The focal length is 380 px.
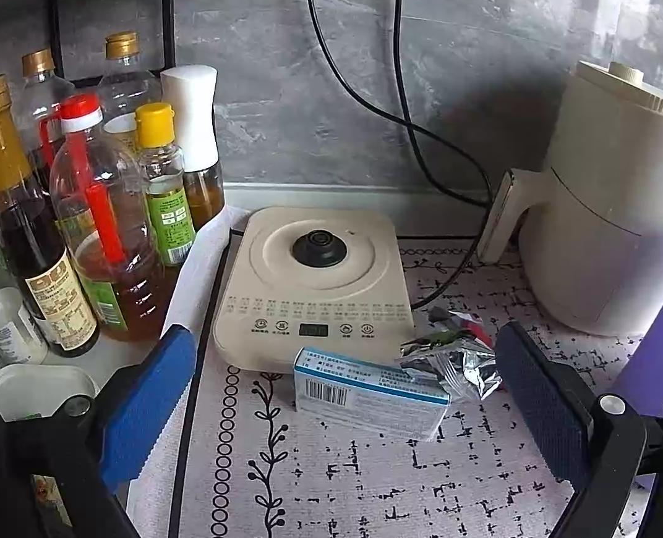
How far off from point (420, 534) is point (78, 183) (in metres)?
0.34

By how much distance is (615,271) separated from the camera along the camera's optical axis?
28.4cm

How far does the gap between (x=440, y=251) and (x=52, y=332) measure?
1.421 ft

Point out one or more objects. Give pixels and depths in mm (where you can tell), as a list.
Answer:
- crumpled silver foil wrapper (452,364): 223 mm
- white appliance (628,203): 249 mm
- red wrapper (479,335)
- small blue-and-white carton (372,393): 238 mm

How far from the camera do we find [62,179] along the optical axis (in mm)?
222

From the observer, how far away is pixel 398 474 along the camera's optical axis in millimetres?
247

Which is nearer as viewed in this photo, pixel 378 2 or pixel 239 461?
pixel 239 461

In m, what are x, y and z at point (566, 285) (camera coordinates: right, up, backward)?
(0.235, -0.023, -0.332)

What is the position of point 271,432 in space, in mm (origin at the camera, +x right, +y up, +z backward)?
(-46, -126, -271)

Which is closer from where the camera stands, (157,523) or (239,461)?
(157,523)

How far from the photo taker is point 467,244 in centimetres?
46.9

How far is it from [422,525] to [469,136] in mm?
413

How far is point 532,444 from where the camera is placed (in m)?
0.26

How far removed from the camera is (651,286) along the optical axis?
0.909 ft

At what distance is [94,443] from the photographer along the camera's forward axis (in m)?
0.06

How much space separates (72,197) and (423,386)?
279mm

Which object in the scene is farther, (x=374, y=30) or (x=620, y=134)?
(x=374, y=30)

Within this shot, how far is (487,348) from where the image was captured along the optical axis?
24.4 centimetres
